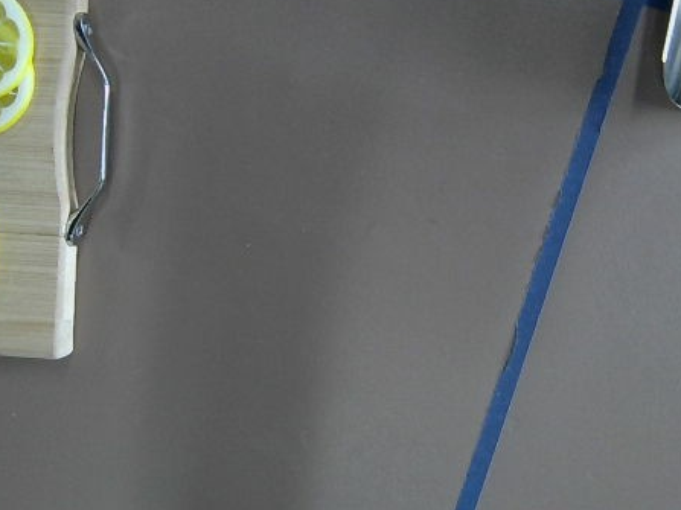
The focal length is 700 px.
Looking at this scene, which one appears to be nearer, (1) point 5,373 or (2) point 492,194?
(2) point 492,194

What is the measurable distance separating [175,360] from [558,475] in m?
0.214

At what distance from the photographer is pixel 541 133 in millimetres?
361

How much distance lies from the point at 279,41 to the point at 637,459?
28.9cm

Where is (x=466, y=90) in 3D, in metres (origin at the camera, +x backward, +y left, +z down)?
(-0.362, -0.065, -0.085)

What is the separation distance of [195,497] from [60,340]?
11.2cm

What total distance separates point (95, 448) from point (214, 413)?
0.228 feet

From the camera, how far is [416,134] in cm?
36.6

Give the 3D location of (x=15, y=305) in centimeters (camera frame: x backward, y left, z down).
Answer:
(-37.2, 17.0, 2.6)

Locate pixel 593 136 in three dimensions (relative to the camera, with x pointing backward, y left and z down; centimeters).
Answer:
(-35.9, -13.0, -6.1)

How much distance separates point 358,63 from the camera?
365 millimetres

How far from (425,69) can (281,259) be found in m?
0.125

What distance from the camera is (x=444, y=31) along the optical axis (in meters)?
0.361

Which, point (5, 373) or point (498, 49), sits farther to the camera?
point (5, 373)

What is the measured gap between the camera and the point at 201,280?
37.9 cm

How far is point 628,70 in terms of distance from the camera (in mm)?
356

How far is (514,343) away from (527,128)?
0.368 feet

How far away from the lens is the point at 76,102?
37.1 cm

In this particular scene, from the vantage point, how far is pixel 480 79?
1.185 ft

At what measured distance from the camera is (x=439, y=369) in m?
0.373
